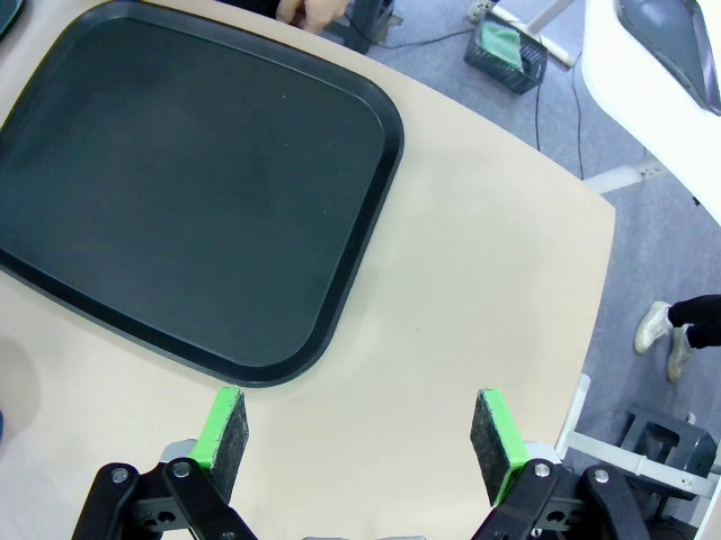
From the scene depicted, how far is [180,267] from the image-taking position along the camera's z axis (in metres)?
0.29

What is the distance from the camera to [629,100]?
1.396 ft

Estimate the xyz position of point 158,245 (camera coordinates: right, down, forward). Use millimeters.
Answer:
(-155, -26, 282)

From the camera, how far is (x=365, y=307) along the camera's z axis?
12.70 inches

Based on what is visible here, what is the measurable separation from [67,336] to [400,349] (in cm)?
27.5

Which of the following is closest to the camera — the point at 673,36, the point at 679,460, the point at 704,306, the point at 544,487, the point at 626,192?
the point at 544,487

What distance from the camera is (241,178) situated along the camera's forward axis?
0.30 meters

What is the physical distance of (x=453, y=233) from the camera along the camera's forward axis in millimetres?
345

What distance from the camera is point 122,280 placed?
0.898ft

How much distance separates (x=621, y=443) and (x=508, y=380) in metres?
1.62

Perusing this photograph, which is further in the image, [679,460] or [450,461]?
[679,460]

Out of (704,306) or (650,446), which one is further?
(650,446)

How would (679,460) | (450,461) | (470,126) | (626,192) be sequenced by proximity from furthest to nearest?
(626,192)
(679,460)
(470,126)
(450,461)

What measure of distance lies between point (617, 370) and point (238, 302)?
1684mm

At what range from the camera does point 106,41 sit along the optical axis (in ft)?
0.90

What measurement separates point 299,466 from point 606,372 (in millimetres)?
1564

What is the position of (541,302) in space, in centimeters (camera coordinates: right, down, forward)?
(17.2, 2.1, 36.4)

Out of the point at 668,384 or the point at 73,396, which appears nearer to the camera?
the point at 73,396

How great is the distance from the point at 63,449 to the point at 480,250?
1.330 ft

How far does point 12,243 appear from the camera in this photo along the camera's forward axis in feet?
0.82

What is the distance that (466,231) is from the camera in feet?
1.14

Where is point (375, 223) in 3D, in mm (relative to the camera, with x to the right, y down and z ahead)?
(11, -45, 314)

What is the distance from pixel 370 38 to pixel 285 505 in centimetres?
144.1
